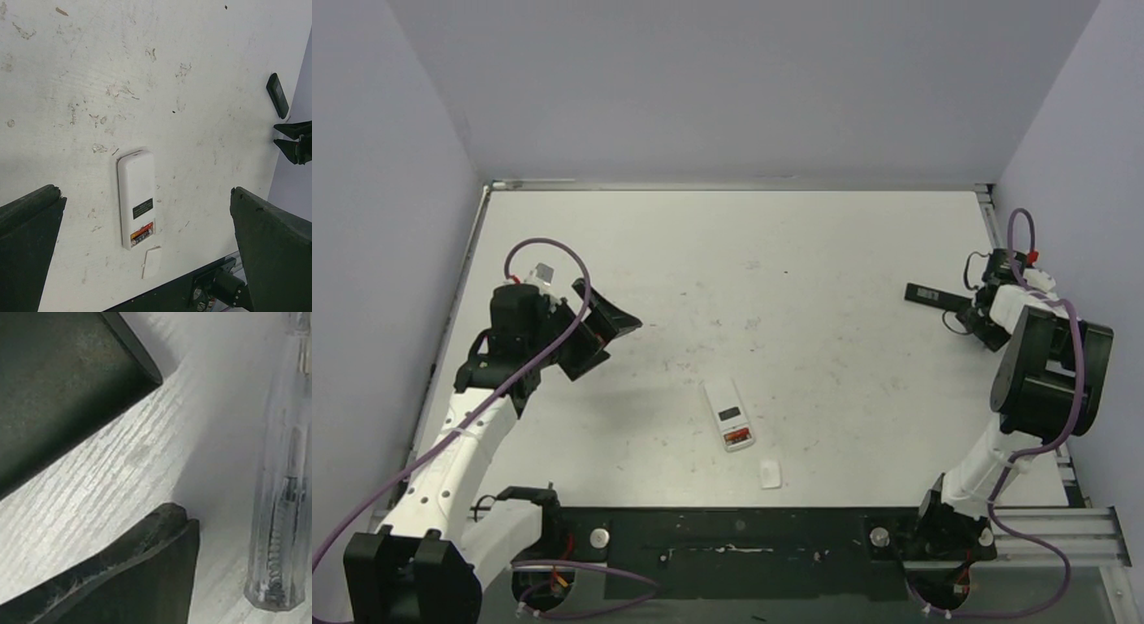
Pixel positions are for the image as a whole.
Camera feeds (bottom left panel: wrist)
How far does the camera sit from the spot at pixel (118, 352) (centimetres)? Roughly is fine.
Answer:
about 13 centimetres
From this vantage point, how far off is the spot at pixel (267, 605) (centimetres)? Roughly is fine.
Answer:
about 15 centimetres
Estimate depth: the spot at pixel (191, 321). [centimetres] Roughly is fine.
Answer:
about 14 centimetres
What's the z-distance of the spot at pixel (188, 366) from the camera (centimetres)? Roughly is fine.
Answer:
about 14 centimetres
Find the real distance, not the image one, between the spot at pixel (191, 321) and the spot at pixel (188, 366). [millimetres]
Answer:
about 10 millimetres
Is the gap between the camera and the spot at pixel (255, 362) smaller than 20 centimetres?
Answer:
yes
